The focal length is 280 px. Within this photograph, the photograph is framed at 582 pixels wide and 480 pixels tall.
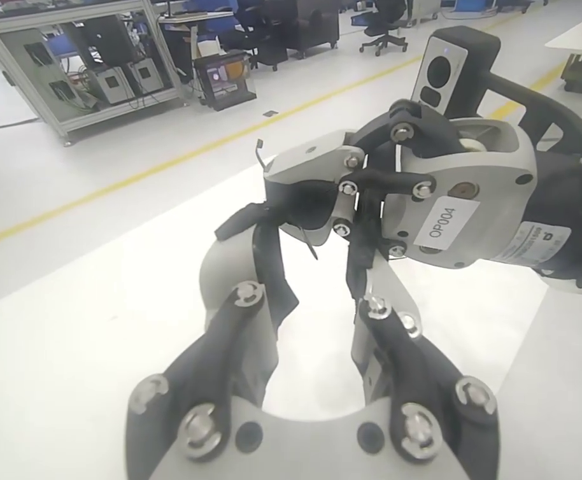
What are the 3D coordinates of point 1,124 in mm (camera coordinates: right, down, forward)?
(-3201, -1293, 3459)

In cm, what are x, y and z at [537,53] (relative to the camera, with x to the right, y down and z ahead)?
(274.0, -206.0, 288.1)

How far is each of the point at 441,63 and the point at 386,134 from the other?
0.323 ft

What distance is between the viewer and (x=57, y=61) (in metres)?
2.572

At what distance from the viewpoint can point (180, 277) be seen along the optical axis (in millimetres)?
459

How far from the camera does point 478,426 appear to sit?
0.063 meters

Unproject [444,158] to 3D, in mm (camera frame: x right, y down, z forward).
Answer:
(63, -33, 111)

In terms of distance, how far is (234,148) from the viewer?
228.5 cm

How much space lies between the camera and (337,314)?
364 mm

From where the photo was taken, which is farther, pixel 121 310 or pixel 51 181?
pixel 51 181

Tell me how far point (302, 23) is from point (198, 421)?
15.531 ft

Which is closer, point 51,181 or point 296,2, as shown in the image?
point 51,181

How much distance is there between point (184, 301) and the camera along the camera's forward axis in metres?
0.423

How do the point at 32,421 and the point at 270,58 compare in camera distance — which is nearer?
the point at 32,421

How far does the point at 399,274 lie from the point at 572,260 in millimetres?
278

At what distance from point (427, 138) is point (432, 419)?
3.99 inches

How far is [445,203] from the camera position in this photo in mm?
120

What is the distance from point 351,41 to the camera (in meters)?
4.472

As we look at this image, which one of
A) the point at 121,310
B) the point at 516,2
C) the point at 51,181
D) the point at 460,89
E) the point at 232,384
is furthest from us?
the point at 516,2

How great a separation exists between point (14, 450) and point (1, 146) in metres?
3.821

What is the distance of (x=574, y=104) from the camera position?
1.931 m

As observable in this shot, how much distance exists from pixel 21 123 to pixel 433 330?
182.11 inches

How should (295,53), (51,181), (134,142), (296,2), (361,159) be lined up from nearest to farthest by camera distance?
(361,159) < (51,181) < (134,142) < (296,2) < (295,53)
